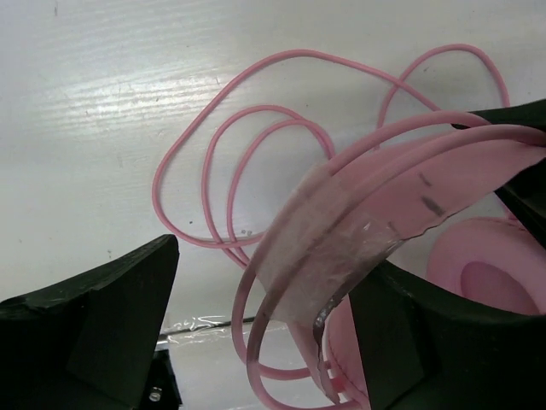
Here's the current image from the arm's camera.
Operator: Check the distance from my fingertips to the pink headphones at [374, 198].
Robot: 5.6 centimetres.
